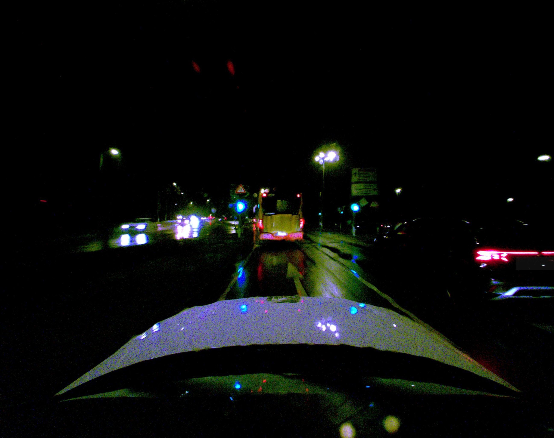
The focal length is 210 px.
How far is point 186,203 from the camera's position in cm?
624

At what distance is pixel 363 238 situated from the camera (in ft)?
46.5

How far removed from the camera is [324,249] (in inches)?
383

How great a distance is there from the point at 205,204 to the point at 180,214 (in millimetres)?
796

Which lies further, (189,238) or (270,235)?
(189,238)

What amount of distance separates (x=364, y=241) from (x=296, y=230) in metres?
4.86

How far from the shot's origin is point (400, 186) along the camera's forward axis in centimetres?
1642

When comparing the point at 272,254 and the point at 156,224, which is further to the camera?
the point at 156,224

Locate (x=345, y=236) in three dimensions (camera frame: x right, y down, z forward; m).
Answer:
(5.47, 1.50, 17.42)

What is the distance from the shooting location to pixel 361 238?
14321 mm

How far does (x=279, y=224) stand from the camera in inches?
439

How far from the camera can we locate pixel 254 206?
5753 cm

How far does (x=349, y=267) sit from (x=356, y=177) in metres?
12.8

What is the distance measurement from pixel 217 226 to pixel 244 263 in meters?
1.77

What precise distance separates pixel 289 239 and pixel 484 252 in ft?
28.0

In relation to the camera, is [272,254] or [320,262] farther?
[272,254]

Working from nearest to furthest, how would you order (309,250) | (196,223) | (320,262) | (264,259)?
(196,223) → (320,262) → (309,250) → (264,259)

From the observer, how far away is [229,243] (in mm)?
11968

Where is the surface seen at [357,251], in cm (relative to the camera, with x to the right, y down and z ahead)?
(341, 148, 926)

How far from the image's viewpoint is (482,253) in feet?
10.7

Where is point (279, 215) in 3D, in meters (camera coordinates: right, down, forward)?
(-0.07, -0.15, 11.14)

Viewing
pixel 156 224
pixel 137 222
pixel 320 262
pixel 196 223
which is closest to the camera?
pixel 196 223

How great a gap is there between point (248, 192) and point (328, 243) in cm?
773
